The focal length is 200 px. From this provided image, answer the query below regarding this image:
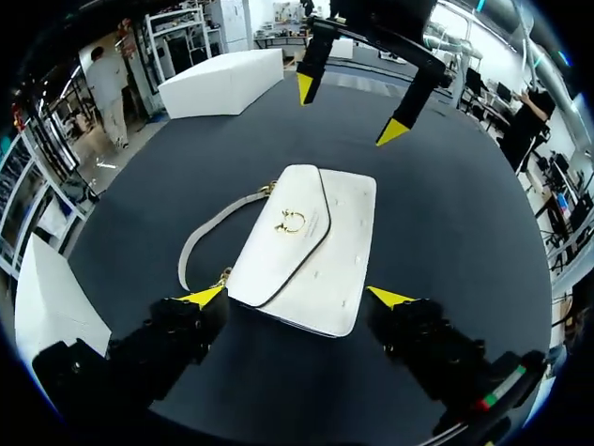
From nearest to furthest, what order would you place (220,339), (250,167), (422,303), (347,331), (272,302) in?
(422,303)
(347,331)
(272,302)
(220,339)
(250,167)

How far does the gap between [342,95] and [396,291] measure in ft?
2.072

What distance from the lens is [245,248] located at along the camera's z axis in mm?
219

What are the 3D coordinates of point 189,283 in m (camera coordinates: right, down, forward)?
(-0.150, 0.084, 0.238)

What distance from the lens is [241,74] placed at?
41.4cm

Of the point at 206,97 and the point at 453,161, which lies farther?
the point at 206,97

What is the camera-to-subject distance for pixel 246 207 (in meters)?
0.307

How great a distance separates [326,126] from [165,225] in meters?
0.413

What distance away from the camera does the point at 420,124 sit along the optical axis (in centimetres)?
48.0

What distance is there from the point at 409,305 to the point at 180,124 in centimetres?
70.4

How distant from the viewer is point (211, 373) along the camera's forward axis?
173mm

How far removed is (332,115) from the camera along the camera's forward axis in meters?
0.475

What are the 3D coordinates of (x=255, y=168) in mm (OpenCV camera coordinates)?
(-77, -102, 358)

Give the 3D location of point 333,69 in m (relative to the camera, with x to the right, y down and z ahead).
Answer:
(0.218, -0.907, 0.900)

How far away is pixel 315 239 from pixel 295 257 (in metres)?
0.029

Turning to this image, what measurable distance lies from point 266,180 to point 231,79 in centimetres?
32.5

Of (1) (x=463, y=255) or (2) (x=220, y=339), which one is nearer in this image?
(2) (x=220, y=339)

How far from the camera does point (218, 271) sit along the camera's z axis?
24.9 cm

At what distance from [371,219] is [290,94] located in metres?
0.568

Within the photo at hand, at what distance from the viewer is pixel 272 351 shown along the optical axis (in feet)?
0.637

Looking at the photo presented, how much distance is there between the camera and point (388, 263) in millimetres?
252

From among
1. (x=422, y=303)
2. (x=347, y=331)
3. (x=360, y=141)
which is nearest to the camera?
(x=422, y=303)

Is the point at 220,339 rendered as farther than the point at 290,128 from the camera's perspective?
No
